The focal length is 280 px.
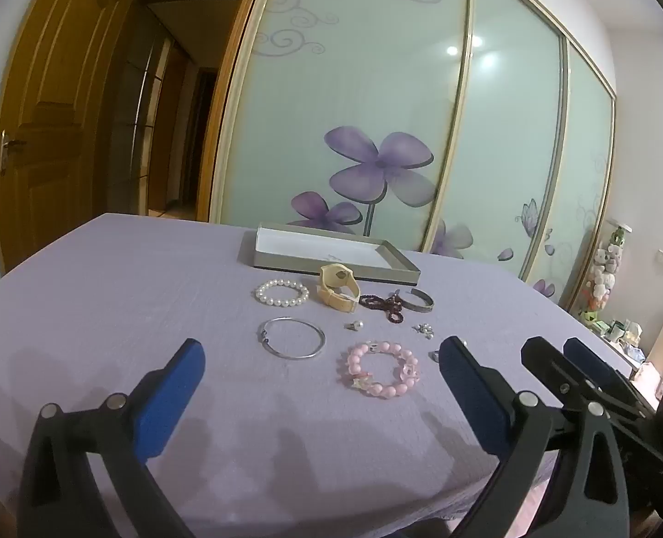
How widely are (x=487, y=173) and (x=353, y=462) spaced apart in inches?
50.41

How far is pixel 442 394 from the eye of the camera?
25.4 centimetres

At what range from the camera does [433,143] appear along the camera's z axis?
37.89 inches

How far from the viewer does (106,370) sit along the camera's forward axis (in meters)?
0.176

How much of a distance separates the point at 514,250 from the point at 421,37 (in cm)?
116.9

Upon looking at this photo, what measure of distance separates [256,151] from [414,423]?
88.7 centimetres

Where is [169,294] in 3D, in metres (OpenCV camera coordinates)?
(-0.203, 0.033, 0.311)

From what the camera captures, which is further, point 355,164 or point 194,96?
point 194,96

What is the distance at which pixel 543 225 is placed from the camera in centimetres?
126.5

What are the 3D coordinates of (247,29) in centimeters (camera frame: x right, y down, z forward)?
(-27.1, -78.8, 64.5)

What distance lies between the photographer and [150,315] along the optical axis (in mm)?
262

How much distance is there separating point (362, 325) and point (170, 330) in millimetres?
228

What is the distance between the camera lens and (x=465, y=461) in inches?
6.93

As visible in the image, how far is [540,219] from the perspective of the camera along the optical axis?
1282 millimetres

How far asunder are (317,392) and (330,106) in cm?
89.4

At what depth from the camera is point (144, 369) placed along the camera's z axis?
19.6 cm

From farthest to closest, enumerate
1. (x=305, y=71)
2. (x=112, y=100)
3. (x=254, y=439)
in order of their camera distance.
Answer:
(x=112, y=100), (x=305, y=71), (x=254, y=439)

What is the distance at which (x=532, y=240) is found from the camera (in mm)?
1331

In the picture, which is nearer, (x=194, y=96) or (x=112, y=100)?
(x=112, y=100)

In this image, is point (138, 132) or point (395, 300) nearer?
point (395, 300)

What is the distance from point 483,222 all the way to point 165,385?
1387 millimetres

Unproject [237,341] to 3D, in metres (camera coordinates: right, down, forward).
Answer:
(-0.095, 0.074, 0.268)

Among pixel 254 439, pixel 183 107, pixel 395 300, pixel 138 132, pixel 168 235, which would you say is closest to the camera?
pixel 254 439
